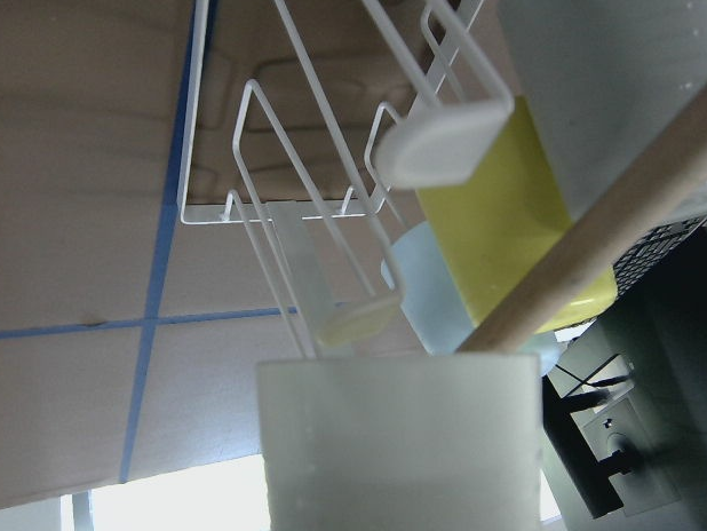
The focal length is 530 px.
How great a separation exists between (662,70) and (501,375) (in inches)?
3.82

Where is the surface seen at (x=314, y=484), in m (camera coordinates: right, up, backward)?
(-0.007, -0.041, -0.100)

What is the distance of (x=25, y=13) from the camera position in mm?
204

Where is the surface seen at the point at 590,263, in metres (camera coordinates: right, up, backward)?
(0.059, 0.000, -0.131)

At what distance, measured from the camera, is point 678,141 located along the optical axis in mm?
106

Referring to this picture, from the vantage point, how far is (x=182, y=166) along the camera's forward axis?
0.948ft

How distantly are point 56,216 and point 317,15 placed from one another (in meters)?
0.18

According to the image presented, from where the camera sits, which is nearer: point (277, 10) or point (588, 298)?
point (588, 298)

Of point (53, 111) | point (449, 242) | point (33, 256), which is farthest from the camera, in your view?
point (33, 256)

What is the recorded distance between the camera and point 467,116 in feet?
0.32

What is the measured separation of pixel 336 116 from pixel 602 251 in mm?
198

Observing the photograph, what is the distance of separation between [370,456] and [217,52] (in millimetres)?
208

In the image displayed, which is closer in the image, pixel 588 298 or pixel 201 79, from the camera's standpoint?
pixel 588 298

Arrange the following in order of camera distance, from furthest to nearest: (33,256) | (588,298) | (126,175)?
(33,256) > (126,175) > (588,298)

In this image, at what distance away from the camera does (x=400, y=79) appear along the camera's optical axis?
11.36 inches

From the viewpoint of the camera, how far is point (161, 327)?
41.9 cm

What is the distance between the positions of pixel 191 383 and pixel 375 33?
385mm

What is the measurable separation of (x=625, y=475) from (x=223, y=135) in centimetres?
66.2

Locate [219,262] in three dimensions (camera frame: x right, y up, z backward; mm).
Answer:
(-95, 2, -374)

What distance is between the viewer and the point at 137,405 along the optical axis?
0.52 m

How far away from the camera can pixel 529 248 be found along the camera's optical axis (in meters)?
0.19

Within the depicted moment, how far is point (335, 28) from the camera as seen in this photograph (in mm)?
250

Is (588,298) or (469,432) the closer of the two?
(469,432)
